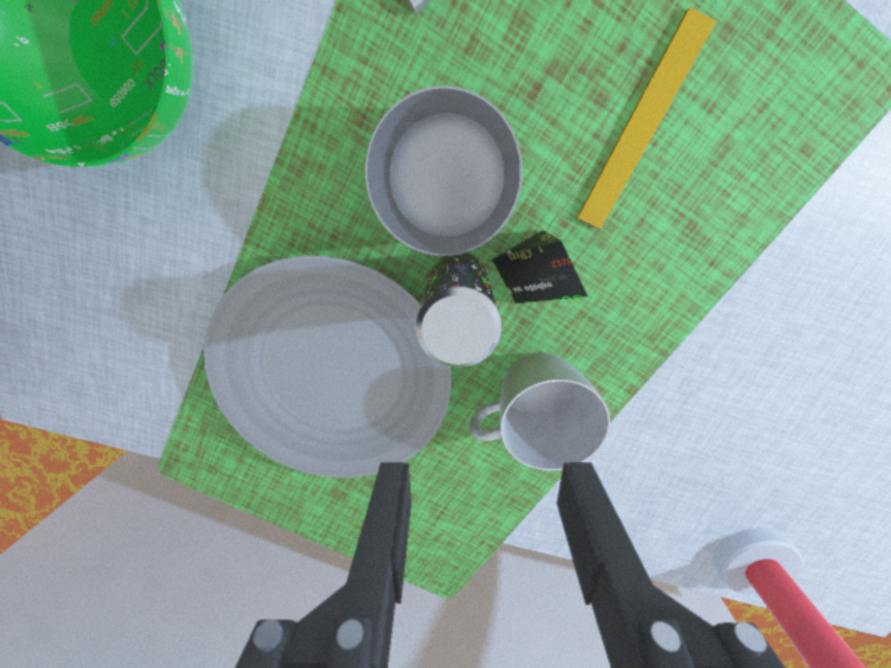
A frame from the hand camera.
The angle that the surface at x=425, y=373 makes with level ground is 22°.
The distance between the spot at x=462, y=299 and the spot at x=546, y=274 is 4.5 inches.
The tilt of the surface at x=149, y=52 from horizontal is 0°.
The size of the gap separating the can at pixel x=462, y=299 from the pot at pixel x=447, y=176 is 0.4 inches.
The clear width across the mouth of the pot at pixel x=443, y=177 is 4.1 inches.
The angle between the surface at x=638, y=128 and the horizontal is 0°.
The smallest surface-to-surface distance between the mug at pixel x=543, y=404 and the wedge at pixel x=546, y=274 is 2.1 inches.
